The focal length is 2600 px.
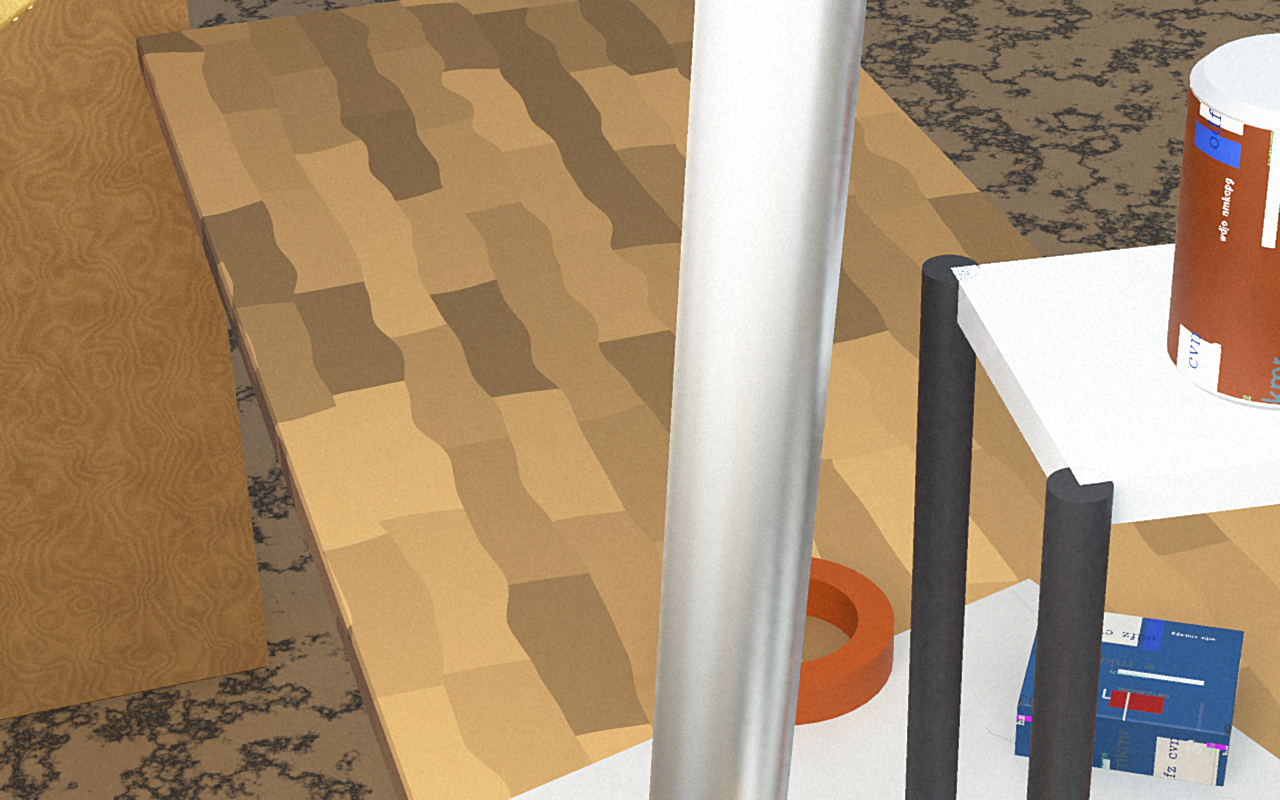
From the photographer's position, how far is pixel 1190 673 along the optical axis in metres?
1.233

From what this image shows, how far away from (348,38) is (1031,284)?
1127 mm

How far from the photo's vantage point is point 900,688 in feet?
4.200

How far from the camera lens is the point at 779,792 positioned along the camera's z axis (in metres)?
0.872

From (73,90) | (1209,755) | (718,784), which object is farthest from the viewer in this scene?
(73,90)

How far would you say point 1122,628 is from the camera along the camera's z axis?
4.150 ft

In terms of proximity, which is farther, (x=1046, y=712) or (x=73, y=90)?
(x=73, y=90)

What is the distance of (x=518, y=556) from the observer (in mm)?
1389

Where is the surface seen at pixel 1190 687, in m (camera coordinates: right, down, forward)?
(0.259, 0.135, 1.223)

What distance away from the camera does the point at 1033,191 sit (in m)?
3.254

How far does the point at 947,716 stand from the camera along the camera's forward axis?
1072mm

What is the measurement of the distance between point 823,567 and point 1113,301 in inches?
15.97

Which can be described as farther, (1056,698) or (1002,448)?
(1002,448)

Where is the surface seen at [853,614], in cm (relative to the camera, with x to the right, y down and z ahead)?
(10.7, 10.8, 130.5)

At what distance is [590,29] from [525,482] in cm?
64.4

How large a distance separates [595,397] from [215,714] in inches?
38.33

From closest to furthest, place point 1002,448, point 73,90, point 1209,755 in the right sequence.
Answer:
point 1209,755 < point 1002,448 < point 73,90

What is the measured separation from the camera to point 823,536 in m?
1.397

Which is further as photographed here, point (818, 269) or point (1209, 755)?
point (1209, 755)

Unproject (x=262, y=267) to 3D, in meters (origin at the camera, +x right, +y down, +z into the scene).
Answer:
(-0.244, -0.086, 1.681)

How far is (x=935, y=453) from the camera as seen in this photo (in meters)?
1.007

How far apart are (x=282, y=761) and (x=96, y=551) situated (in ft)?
0.822

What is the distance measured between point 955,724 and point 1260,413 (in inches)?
9.81
